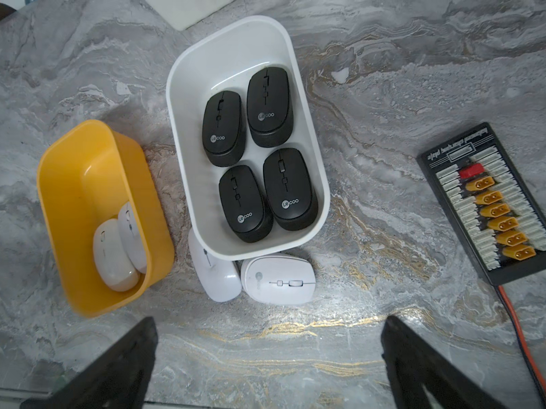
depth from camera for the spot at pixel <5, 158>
45.9 centimeters
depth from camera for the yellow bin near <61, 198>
38.4 centimeters
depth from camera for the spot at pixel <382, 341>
10.0 centimeters
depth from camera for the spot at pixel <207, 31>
34.6 centimeters
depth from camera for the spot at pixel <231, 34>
28.2 centimeters
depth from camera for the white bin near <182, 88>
29.4 centimeters
